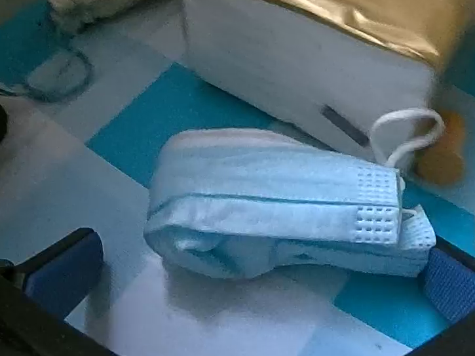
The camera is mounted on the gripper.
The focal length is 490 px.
[request] Along whichever side is longest, how long is the light blue face mask at x=239, y=201?
[reply] Somewhere around 68 mm.
[request] The light blue face mask at x=239, y=201: how wide?
[reply] Roughly 36 mm.
[request] What's the z-distance of the light blue face mask at x=239, y=201 from the camera?
[reply] Its depth is about 128 mm.
